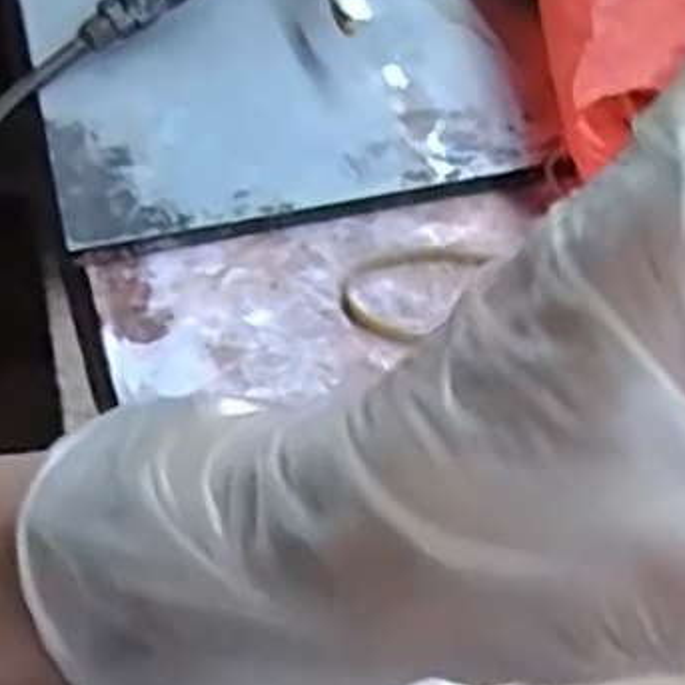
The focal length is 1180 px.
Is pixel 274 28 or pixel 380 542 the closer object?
pixel 380 542

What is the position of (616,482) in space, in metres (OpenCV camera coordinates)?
(0.038, 0.019, 0.165)

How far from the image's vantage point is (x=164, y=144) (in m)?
0.51

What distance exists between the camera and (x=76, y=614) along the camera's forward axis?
205 mm

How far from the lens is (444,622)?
0.17m

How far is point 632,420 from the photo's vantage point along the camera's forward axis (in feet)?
0.55

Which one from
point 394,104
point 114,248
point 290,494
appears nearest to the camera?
point 290,494

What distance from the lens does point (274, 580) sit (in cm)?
18.8

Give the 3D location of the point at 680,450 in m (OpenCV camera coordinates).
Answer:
(0.047, 0.015, 0.166)

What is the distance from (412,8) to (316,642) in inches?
17.67

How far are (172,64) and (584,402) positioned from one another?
0.41m

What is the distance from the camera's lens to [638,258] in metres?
0.17

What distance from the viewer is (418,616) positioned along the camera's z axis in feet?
0.57

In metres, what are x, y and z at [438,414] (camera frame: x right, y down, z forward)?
(0.014, 0.011, 0.177)

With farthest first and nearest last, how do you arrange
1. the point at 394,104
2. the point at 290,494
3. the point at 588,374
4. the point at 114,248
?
the point at 394,104
the point at 114,248
the point at 290,494
the point at 588,374

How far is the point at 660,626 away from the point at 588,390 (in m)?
0.03

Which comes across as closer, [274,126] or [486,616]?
[486,616]

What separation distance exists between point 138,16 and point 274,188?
0.11 m

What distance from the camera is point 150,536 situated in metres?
0.20

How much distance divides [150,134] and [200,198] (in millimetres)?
50

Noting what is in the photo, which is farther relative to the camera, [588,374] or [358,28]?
[358,28]

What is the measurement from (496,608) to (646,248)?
5.5 cm

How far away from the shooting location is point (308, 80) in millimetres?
533
